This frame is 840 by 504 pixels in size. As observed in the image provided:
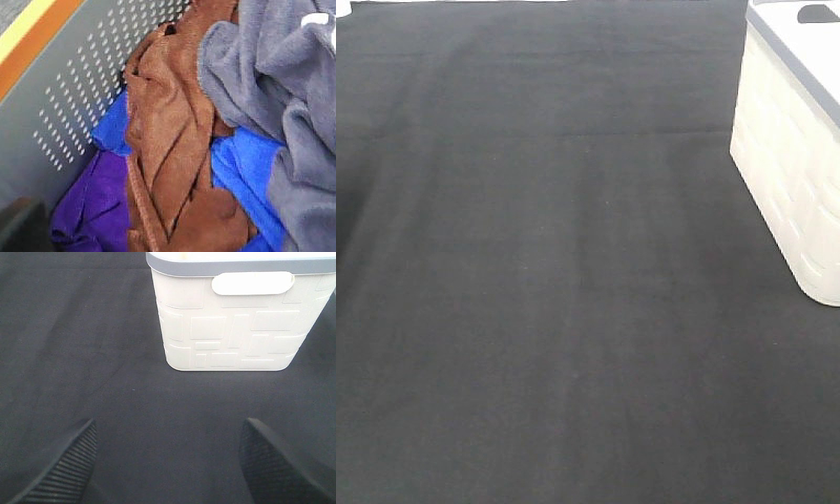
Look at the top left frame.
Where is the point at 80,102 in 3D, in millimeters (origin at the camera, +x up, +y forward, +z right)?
(15, 363, -57)

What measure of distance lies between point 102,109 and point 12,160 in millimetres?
103

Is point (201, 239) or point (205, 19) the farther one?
point (205, 19)

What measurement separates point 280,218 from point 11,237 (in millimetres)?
263

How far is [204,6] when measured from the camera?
16.40 inches

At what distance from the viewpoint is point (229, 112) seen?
373mm

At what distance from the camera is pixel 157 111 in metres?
0.374

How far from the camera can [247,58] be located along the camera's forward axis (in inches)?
14.11

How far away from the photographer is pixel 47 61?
29.7 cm

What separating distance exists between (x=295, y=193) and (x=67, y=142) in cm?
15.5

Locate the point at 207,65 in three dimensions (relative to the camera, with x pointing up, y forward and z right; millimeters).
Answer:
(42, 376, 27)

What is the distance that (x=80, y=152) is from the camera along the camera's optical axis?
40.7 centimetres

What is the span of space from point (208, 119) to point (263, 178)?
59 mm

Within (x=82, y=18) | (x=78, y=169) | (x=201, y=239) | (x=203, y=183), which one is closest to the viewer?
(x=82, y=18)

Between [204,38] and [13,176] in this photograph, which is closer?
[13,176]

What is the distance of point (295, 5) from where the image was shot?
0.382m

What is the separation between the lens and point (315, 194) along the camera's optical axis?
33.8cm

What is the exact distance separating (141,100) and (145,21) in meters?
0.058

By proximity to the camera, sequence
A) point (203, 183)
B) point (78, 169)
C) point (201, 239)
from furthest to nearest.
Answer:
point (78, 169)
point (203, 183)
point (201, 239)

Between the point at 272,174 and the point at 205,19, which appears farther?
the point at 205,19

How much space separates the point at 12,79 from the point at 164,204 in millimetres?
140

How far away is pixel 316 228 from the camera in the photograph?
333 mm

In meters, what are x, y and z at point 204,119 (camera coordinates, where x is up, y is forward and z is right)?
(0.005, 0.398, 0.027)
